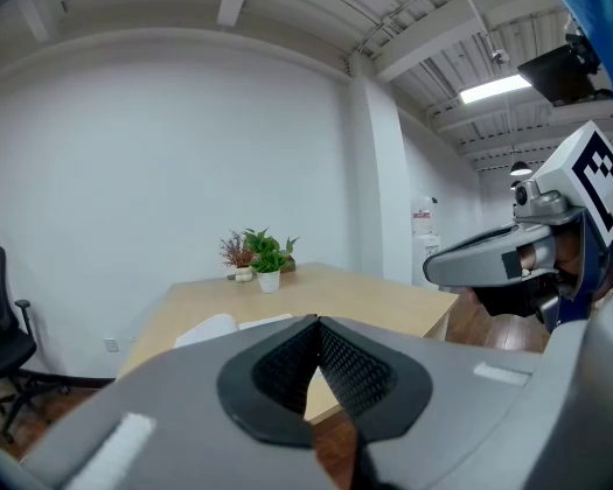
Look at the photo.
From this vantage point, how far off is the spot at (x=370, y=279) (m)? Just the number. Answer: 0.848
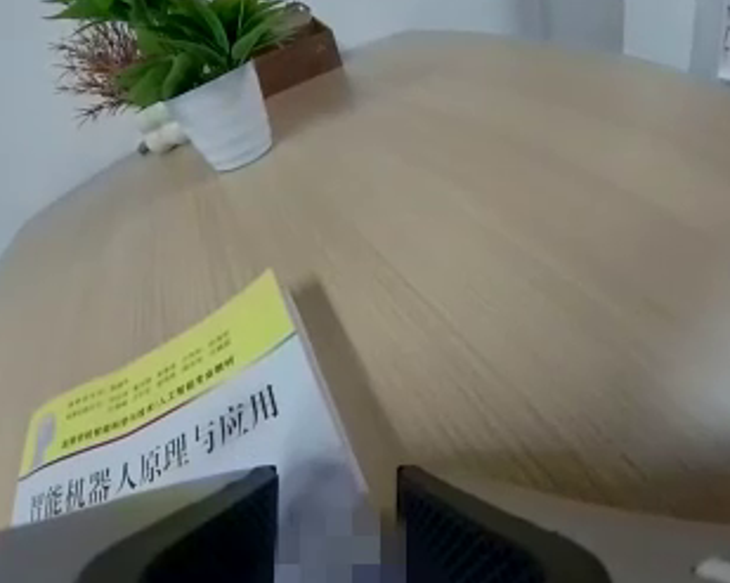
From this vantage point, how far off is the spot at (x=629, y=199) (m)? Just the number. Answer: 0.192
